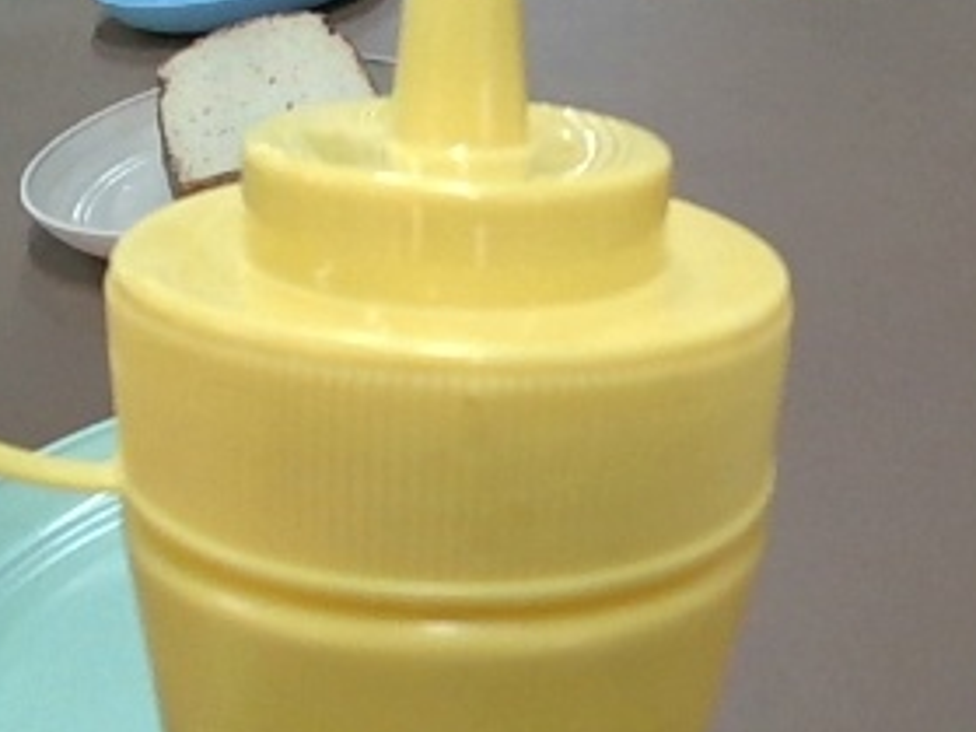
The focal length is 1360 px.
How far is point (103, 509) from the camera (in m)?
0.407
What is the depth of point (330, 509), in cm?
9.0
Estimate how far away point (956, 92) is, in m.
0.609
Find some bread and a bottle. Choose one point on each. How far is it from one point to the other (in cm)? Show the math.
Bread: pixel (264, 64), depth ≈ 66.5 cm
Bottle: pixel (449, 380), depth ≈ 8.7 cm
Offset in the image plane ≈ 20.8 cm
Depth offset = 66.5 − 8.7 = 57.8 cm
Distance = √(offset in the image plane² + depth offset²) = √(20.8² + 57.8²) = 61.4 cm
